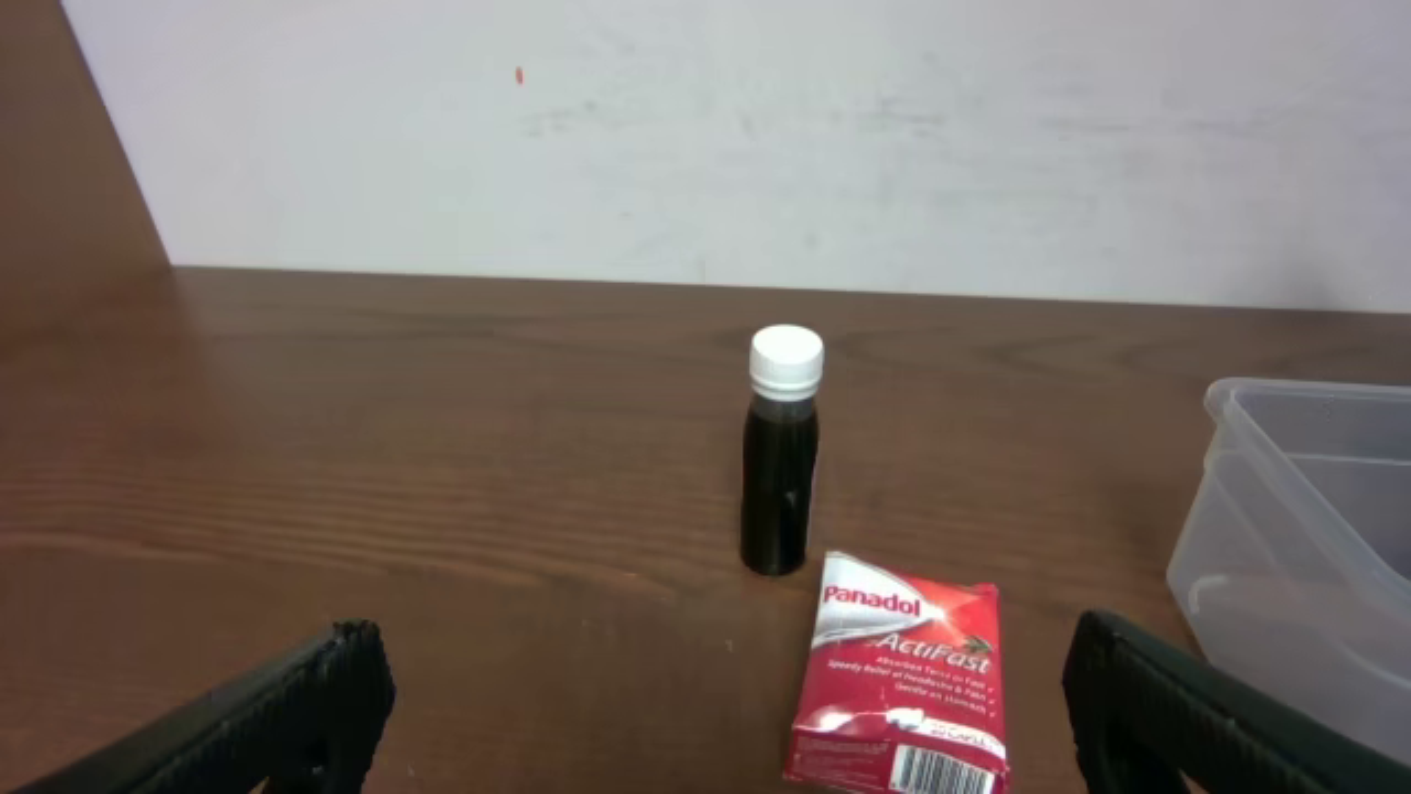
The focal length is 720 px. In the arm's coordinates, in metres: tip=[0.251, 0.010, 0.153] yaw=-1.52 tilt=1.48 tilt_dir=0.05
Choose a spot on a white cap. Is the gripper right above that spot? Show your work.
White cap: at (785, 349)
Where the gripper would land: below the picture
Gap right in the picture ≈ 0.031 m
Gap up in the picture ≈ 0.192 m
Picture right, in the arm's axes = (cos(yaw), sin(yaw)) = (cos(-1.52), sin(-1.52)) = (0.051, -0.999)
Picture up, in the arm's axes = (-sin(yaw), cos(yaw)) = (0.999, 0.051)
Move = gap right · picture right + gap up · picture up = 0.031 · (0.051, -0.999) + 0.192 · (0.999, 0.051) = (0.193, -0.021) m
New position = tip + move = (0.251, 0.010) + (0.193, -0.021) = (0.444, -0.011) m
Distance to move = √(0.193² + (-0.021)²) = 0.194 m
Lined up (within 0.02 m)? 0.194 ≥ 0.02, so no
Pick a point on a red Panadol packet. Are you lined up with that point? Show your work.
Red Panadol packet: at (898, 724)
Where the gripper would land: below the picture
Gap right in the picture ≈ 0.065 m
Gap up in the picture ≈ 0.080 m
Picture right, in the arm's axes = (cos(yaw), sin(yaw)) = (cos(-1.52), sin(-1.52)) = (0.051, -0.999)
Picture up, in the arm's axes = (-sin(yaw), cos(yaw)) = (0.999, 0.051)
Move = gap right · picture right + gap up · picture up = 0.065 · (0.051, -0.999) + 0.080 · (0.999, 0.051) = (0.083, -0.061) m
New position = tip + move = (0.251, 0.010) + (0.083, -0.061) = (0.334, -0.051) m
Distance to move = √(0.083² + (-0.061)²) = 0.103 m
Lined up (within 0.02 m)? 0.103 ≥ 0.02, so no
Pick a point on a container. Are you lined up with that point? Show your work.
Container: at (1290, 563)
Where the gripper would land: below the picture
Gap right in the picture ≈ 0.200 m
Gap up in the picture ≈ 0.114 m
Picture right, in the arm's axes = (cos(yaw), sin(yaw)) = (cos(-1.52), sin(-1.52)) = (0.051, -0.999)
Picture up, in the arm's axes = (-sin(yaw), cos(yaw)) = (0.999, 0.051)
Move = gap right · picture right + gap up · picture up = 0.200 · (0.051, -0.999) + 0.114 · (0.999, 0.051) = (0.124, -0.194) m
New position = tip + move = (0.251, 0.010) + (0.124, -0.194) = (0.375, -0.184) m
Distance to move = √(0.124² + (-0.194)²) = 0.230 m
Lined up (within 0.02 m)? 0.230 ≥ 0.02, so no
